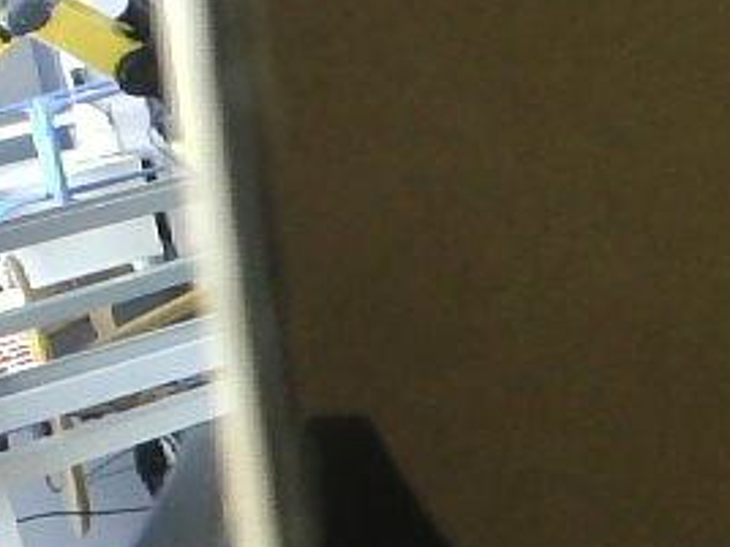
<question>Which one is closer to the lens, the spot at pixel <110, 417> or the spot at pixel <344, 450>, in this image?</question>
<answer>the spot at pixel <344, 450></answer>
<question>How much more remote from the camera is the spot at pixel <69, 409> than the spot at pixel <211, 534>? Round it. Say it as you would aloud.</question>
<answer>three hundred nine centimetres</answer>
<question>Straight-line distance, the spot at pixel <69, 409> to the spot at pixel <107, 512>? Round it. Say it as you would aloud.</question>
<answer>one hundred thirty-five centimetres</answer>
